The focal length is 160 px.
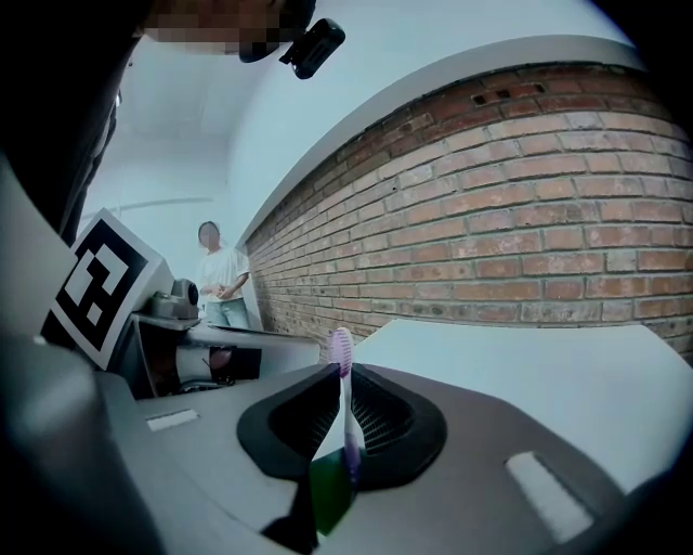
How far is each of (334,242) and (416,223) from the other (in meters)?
0.357

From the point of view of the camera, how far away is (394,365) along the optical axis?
12.03 inches

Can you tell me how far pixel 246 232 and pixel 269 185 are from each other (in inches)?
27.20

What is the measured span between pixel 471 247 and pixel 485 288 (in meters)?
0.108

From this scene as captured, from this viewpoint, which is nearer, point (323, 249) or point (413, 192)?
point (413, 192)

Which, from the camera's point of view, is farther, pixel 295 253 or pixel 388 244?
pixel 295 253

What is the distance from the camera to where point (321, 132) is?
441 mm

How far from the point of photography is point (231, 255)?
1217mm

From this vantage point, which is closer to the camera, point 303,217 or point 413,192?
point 413,192

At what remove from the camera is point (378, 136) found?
44.6cm

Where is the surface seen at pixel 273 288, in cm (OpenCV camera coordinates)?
(-61.7, 7.9, 129.3)

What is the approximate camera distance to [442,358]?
289 millimetres

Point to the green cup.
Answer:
[330, 493]

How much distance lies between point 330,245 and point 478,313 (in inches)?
23.23

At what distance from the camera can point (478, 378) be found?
205mm

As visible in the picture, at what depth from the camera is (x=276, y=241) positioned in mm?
1105

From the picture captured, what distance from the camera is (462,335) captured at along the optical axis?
0.341 meters

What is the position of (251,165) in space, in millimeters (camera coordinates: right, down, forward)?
(-700, -834, 954)
